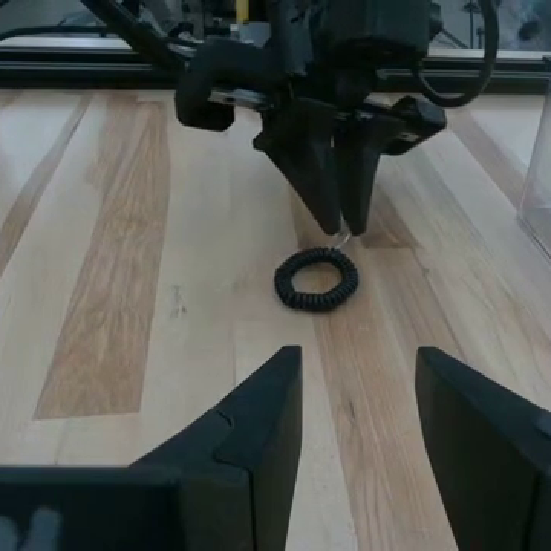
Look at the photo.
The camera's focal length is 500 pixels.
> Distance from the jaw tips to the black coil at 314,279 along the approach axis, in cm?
18.6
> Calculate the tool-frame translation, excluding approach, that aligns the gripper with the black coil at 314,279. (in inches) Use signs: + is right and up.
[-0.5, -1.9]
